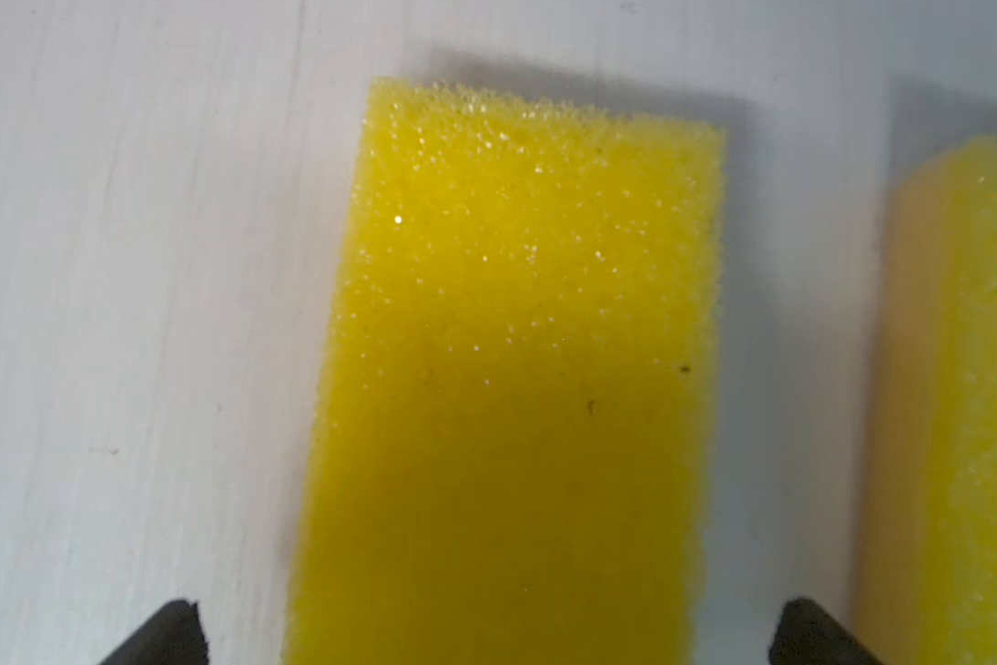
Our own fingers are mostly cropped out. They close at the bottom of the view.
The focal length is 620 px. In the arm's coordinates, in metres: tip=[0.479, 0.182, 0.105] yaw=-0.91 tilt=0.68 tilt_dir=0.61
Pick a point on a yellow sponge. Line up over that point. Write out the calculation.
Yellow sponge: pixel (496, 567)
Going straight down, the gripper lands at: (489, 624)
Gap right in the picture ≈ 0.001 m
Gap up in the picture ≈ 0.008 m
Picture right, in the arm's axes = (cos(yaw), sin(yaw)) = (cos(-0.91), sin(-0.91)) = (0.614, -0.790)
Picture up, in the arm's axes = (-sin(yaw), cos(yaw)) = (0.790, 0.614)
Move = gap right · picture right + gap up · picture up = 0.001 · (0.614, -0.790) + 0.008 · (0.790, 0.614) = (0.007, 0.004) m
New position = tip + move = (0.479, 0.182) + (0.007, 0.004) = (0.486, 0.186) m
Distance to move = √(0.007² + 0.004²) = 0.008 m
Lined up already (within 0.02 m)? 0.008 < 0.02, so yes
